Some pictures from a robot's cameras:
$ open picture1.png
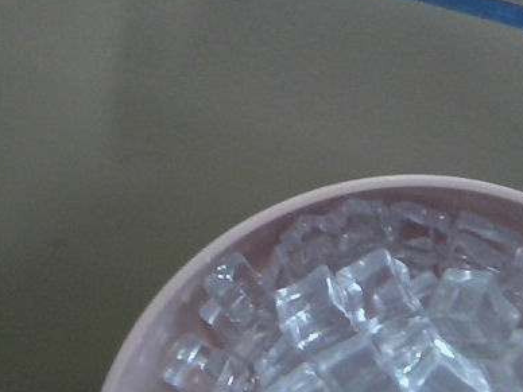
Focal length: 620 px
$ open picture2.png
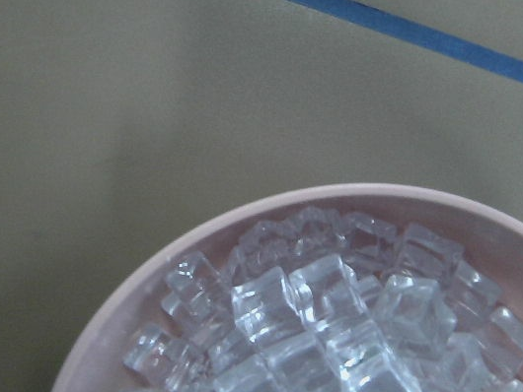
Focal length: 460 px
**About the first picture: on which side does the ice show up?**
Right.

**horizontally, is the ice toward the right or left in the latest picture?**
Right.

